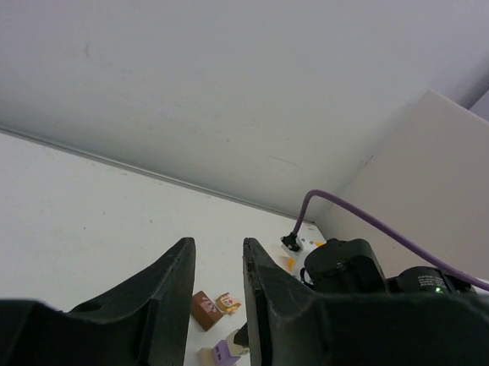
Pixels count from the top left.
Query: Straight-line distance, gripper fingertips to the small purple wooden cube? A rough figure will do. Use a full sentence.
Result: From the fingertips, the distance to the small purple wooden cube comes to 417 millimetres.
